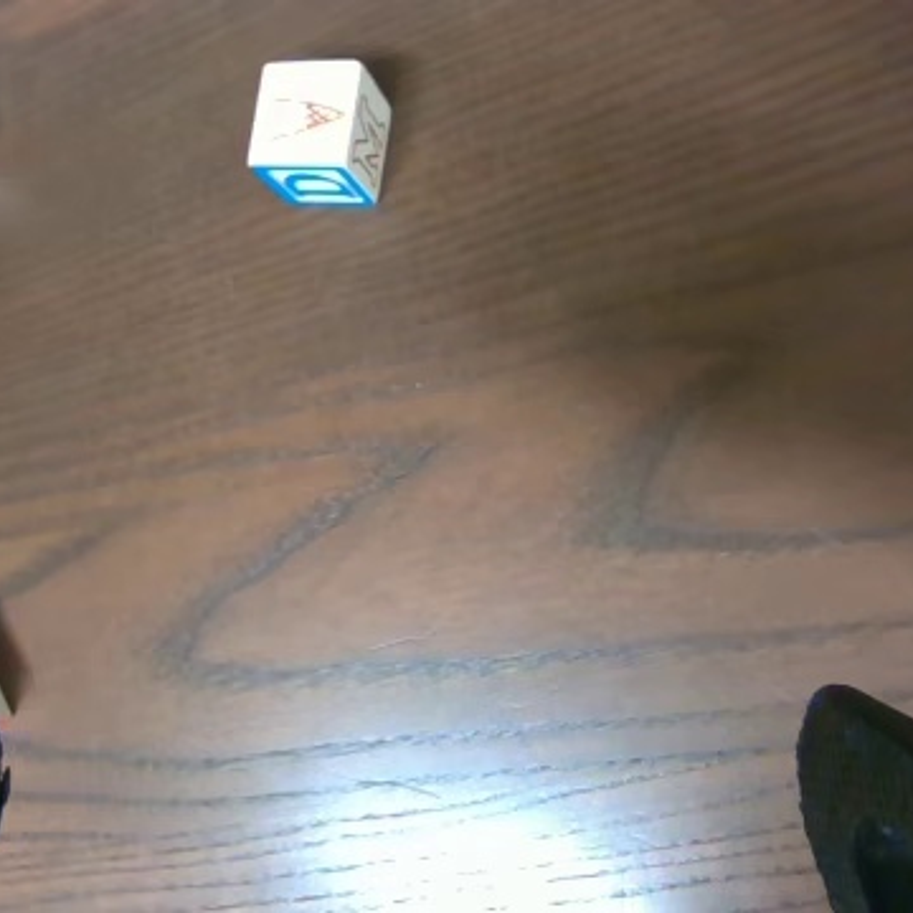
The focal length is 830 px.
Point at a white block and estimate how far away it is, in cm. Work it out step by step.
Position in the image: (320, 138)
Endpoints: (315, 205), (324, 61)
Apparent size = √((324 - 315)² + (205 - 61)²) = 144 px
Real size ≈ 3.9 cm
Distance = focal length · real size / apparent size = 830 · 3.9 / 144 = 22.5 cm
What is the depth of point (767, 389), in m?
0.208
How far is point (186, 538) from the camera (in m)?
0.257
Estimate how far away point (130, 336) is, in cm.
27.0
